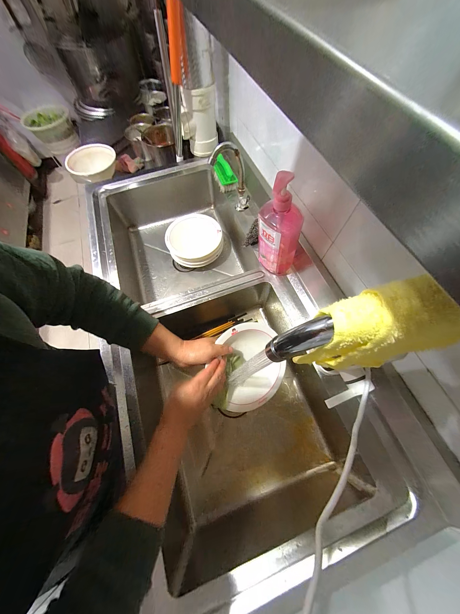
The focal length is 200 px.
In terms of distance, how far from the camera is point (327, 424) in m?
0.555

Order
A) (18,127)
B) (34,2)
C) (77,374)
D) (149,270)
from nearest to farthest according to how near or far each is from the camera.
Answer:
(77,374)
(149,270)
(34,2)
(18,127)

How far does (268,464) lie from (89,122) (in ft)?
6.514

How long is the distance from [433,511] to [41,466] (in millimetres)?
598

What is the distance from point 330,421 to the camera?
1.815 feet

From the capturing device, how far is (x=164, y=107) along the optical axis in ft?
3.243

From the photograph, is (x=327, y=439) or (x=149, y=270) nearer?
(x=327, y=439)

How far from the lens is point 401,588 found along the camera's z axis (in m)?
0.331

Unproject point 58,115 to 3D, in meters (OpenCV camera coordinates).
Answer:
(-1.508, -1.686, 1.733)

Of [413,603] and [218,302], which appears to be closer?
[413,603]

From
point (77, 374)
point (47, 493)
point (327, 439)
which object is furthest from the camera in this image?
point (327, 439)

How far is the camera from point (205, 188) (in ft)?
2.695

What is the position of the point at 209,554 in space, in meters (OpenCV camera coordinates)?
(-0.041, 0.486, 0.387)

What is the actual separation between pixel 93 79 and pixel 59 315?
210.1 centimetres

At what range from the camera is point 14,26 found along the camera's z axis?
1407mm

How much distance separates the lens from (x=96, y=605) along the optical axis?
0.205 m

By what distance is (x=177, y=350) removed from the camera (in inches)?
15.81

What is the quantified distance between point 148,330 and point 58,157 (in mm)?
2550

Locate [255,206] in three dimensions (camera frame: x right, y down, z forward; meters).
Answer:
(0.084, -0.339, 0.663)

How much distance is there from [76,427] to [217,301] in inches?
18.31

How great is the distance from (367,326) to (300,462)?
580 millimetres

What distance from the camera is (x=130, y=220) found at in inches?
33.59
